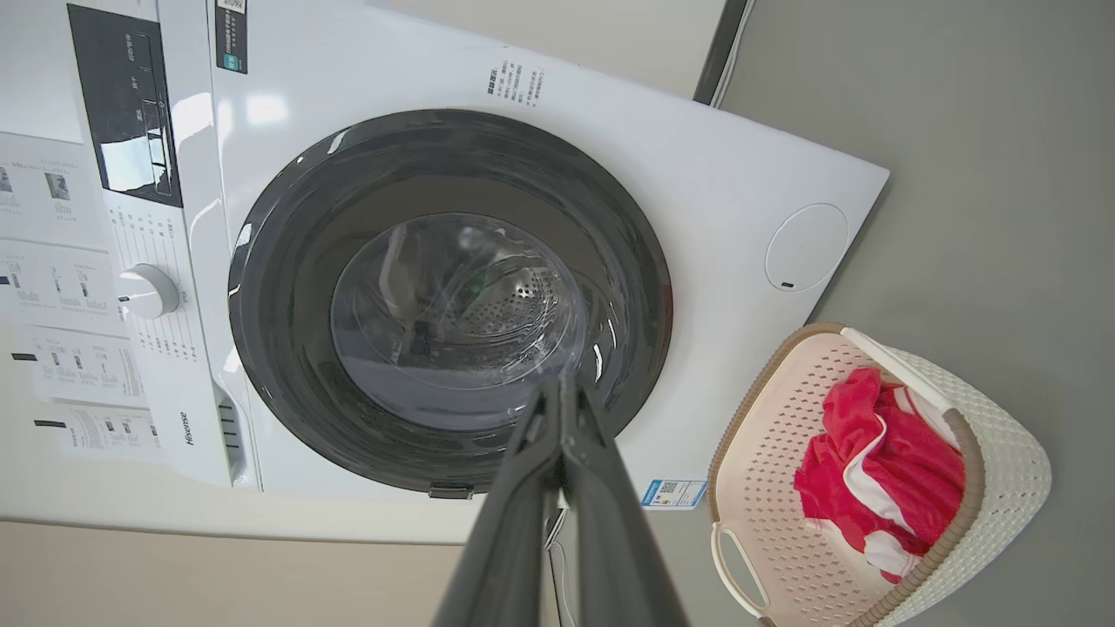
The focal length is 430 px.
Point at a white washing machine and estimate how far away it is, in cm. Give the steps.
Position in the image: (428, 219)
Endpoints: (115, 242), (838, 263)
Span in pixels = √((838 − 115)² + (263 − 242)²) = 723 px
True span ≈ 79.8 cm
Depth = focal length × true span ÷ span in pixels = 430 × 79.8 ÷ 723 = 47.5 cm
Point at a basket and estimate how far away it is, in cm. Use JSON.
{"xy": [822, 589], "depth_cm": 44.4}
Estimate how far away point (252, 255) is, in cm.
40.0
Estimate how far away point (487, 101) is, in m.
0.382
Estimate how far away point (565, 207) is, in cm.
42.6
